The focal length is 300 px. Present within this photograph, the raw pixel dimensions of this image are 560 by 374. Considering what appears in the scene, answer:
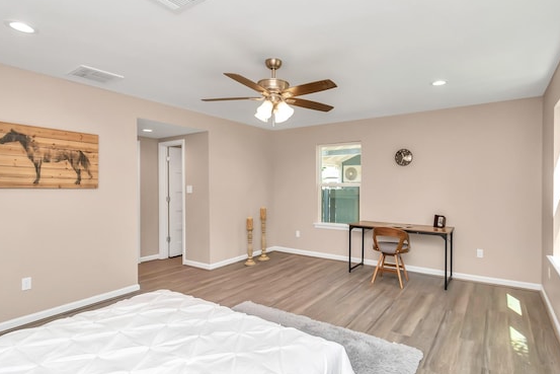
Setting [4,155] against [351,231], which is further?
[351,231]

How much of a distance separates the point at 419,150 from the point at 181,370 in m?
4.38

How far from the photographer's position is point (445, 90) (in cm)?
355

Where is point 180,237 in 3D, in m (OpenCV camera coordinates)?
(-1.96, 1.01, 6.10)

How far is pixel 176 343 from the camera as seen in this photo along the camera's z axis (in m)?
1.53

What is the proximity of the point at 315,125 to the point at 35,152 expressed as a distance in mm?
4065

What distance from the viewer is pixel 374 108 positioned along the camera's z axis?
4438 millimetres

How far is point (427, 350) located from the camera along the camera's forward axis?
242 cm

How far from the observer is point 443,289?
380 centimetres

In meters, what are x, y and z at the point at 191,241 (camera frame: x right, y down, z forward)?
(-1.49, 0.93, 5.21)

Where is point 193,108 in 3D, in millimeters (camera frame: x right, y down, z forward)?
(-1267, -1157, 4551)

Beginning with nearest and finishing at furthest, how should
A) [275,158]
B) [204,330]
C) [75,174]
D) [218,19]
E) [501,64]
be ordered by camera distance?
1. [204,330]
2. [218,19]
3. [501,64]
4. [75,174]
5. [275,158]

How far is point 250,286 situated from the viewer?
4090 mm

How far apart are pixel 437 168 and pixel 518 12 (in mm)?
2737

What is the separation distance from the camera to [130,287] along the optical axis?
3.93m

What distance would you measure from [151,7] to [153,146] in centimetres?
404

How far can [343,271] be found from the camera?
4.72m

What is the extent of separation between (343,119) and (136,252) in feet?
12.3

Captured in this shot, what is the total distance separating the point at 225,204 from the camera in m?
5.21

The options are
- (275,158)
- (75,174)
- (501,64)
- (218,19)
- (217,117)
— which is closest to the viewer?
(218,19)

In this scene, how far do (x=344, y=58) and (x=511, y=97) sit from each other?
2.65 m

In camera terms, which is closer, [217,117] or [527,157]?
[527,157]
